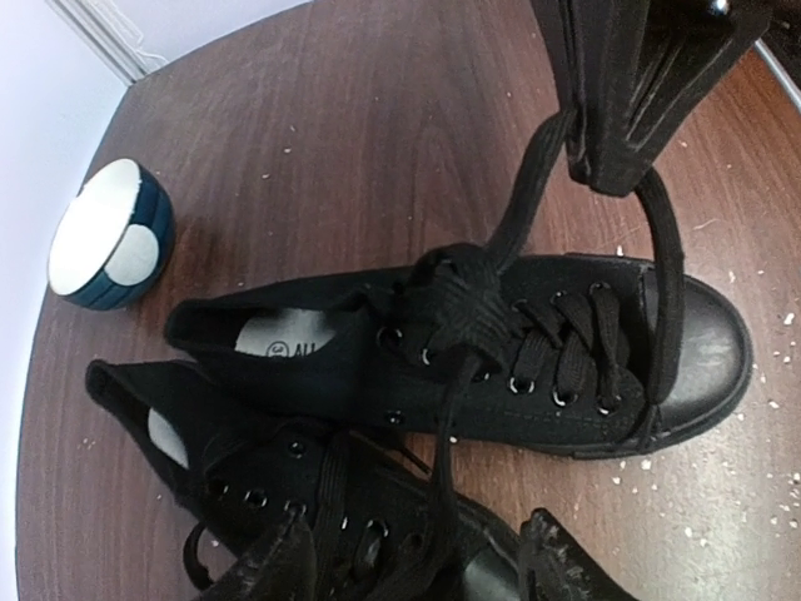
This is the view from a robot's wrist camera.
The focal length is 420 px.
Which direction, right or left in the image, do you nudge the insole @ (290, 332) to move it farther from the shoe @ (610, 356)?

Left.

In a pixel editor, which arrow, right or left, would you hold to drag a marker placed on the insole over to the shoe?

Right.

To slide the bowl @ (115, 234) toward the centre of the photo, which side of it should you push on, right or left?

Left.

